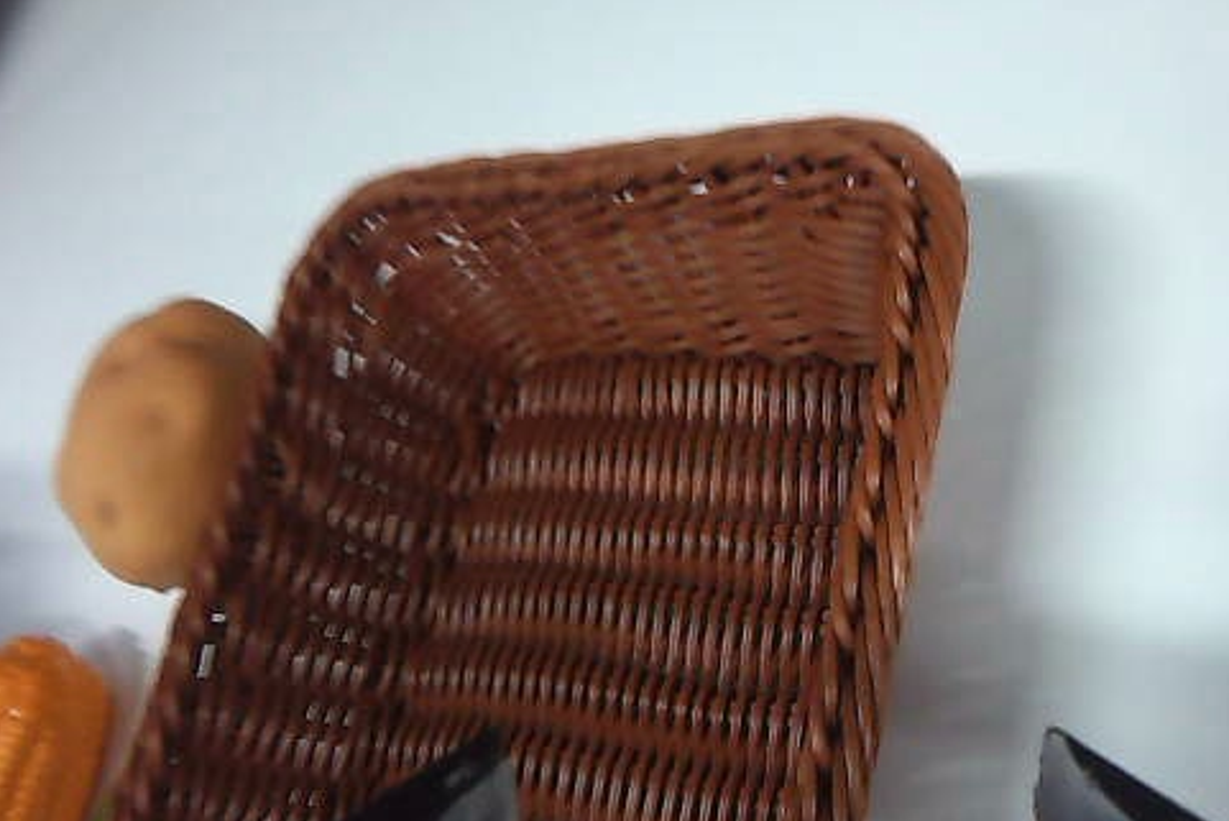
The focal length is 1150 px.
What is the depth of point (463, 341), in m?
0.34
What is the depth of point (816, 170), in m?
0.25
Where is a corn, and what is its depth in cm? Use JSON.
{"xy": [26, 707], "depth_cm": 35.1}
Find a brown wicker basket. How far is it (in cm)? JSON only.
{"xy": [578, 492], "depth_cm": 32.1}
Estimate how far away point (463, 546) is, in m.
0.33
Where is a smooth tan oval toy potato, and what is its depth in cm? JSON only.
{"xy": [162, 402], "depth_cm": 35.1}
